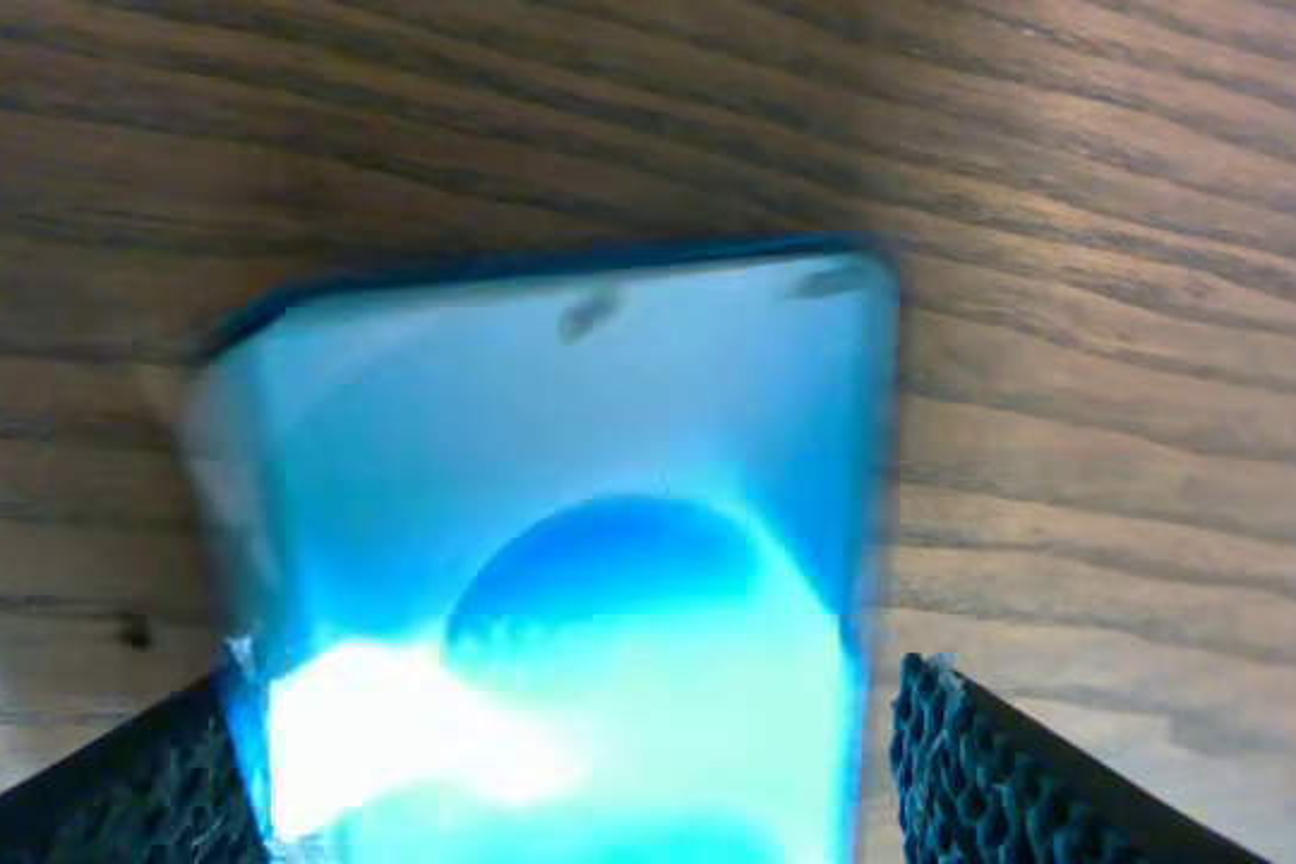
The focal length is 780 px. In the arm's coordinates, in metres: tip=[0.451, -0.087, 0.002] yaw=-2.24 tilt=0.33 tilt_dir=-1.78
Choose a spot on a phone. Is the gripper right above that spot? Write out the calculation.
Phone: at (543, 529)
Going straight down, the gripper lands at: (584, 693)
Error right in the image: about -0.004 m
Error up in the image: about 0.023 m
Image right, in the arm's axes = (cos(yaw), sin(yaw)) = (cos(-2.24), sin(-2.24)) = (-0.620, -0.784)
Image up, in the arm's axes = (-sin(yaw), cos(yaw)) = (0.784, -0.620)
Move = error right * image right + error up * image up = -0.004 * (-0.620, -0.784) + 0.023 * (0.784, -0.620) = (0.021, -0.011) m
Target = tip + move = (0.451, -0.087) + (0.021, -0.011) = (0.472, -0.098) m
Length of the move = sqrt(0.021^2 + (-0.011)^2) = 0.024 m
Lined up (within 0.02 m)? 0.024 >= 0.02, so no
